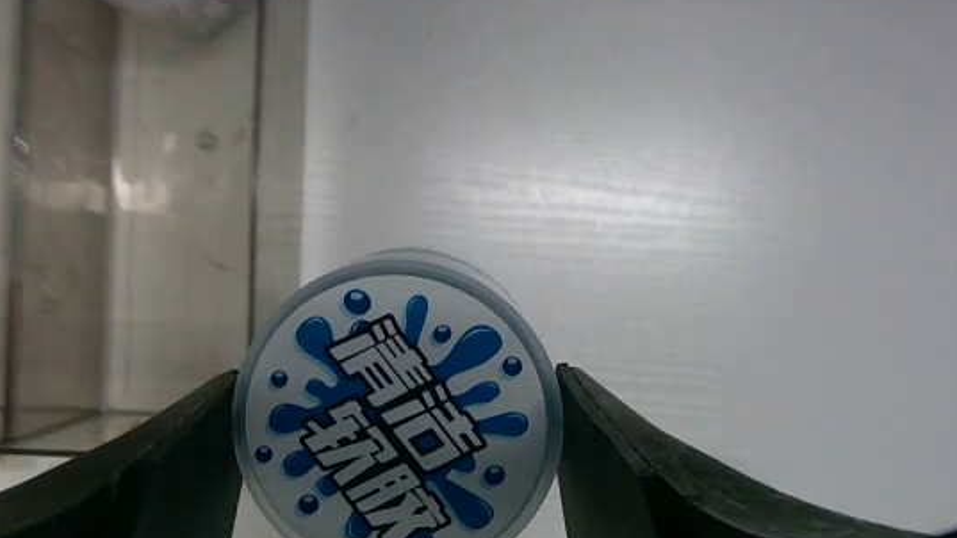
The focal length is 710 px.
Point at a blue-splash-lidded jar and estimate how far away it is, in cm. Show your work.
Position in the image: (396, 405)
Edge pixels: (265, 515), (528, 328)
Size in pixels = √((528 − 265)² + (515 − 328)²) = 323 px
Real size ≈ 6.2 cm
Depth = focal length × real size / size in pixels = 710 × 6.2 / 323 = 13.6 cm
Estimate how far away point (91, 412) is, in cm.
27.2
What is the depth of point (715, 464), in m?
0.093
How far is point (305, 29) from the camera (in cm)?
27.4
